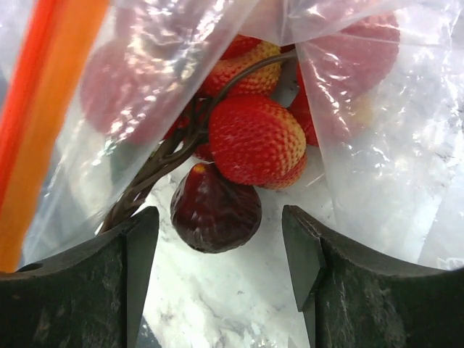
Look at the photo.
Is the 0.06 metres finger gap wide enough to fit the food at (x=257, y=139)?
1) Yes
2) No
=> 1
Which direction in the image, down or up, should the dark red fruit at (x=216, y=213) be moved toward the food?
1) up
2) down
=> 1
